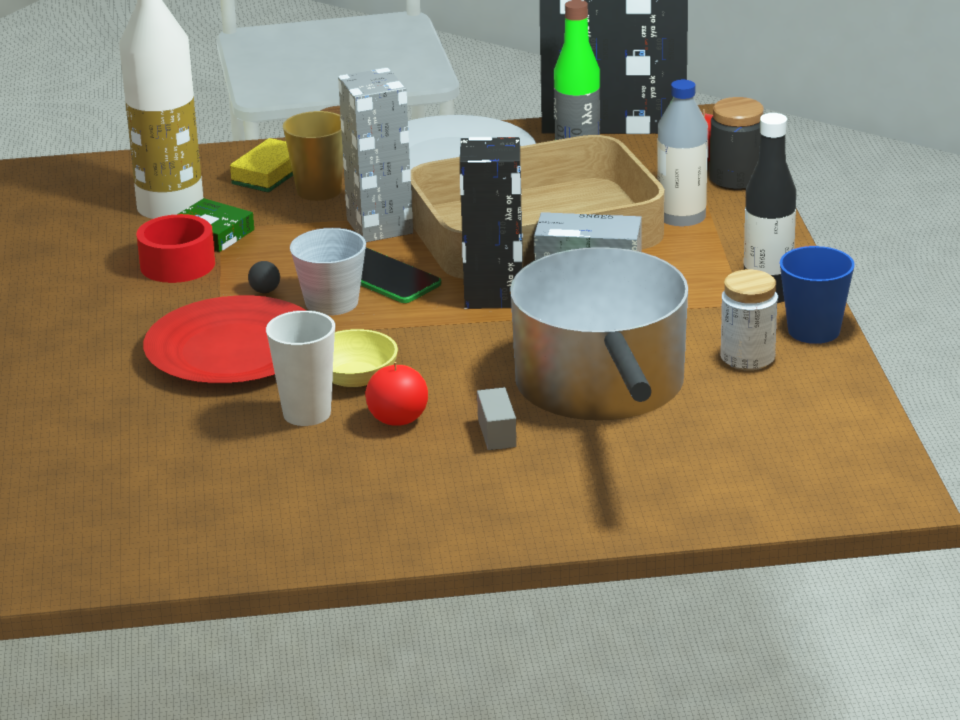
- Is the point at (404, 71) more than 7 m from where the picture was taken?
- nope
- Measure the straight-line distance from the point at (446, 253) to the plate seen at (216, 339). (Unit: meters) Roughly is fine. Answer in a sentence.
- They're about 0.3 m apart.
- Looking at this photo, what's the depth of the plate seen at (216, 339)? (Unit: meters) Roughly is fine. Tell me briefly.
- Roughly 2.9 m.
